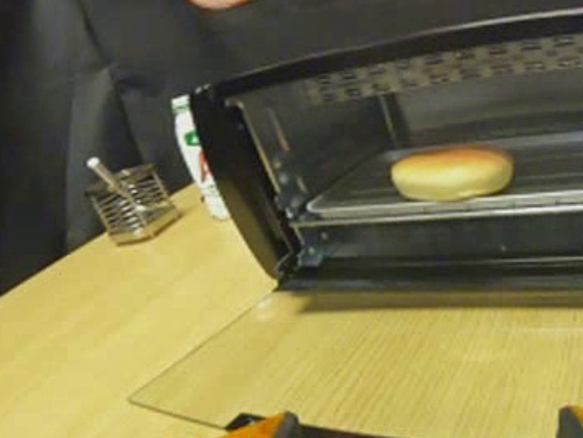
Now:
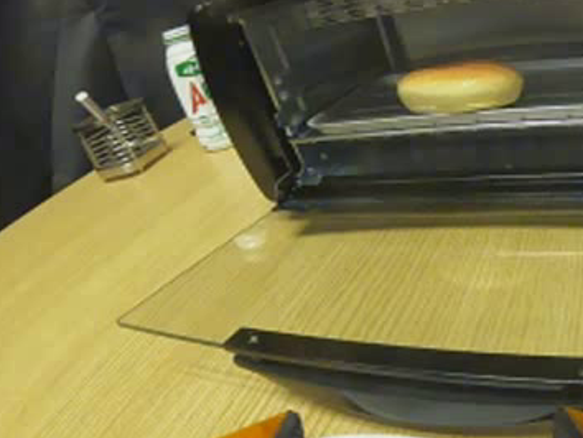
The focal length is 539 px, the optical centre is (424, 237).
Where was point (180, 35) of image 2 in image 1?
[186, 106]
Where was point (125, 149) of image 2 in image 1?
[137, 214]
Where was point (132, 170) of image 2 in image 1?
[143, 235]
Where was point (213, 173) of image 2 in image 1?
[222, 243]
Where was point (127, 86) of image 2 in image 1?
[140, 147]
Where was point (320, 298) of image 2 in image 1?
[318, 376]
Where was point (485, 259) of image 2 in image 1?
[477, 339]
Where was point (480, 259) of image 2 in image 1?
[472, 339]
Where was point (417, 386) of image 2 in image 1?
out of view
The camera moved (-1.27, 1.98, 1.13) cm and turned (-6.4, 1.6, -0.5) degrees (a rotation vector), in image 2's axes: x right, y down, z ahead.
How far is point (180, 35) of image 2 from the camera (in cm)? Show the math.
Same point in image 1: (186, 106)
Lens distortion: too large to triangulate
Depth ~ 57.2 cm
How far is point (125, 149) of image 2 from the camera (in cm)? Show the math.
Same point in image 1: (137, 214)
Lens distortion: too large to triangulate
Depth ~ 67.4 cm
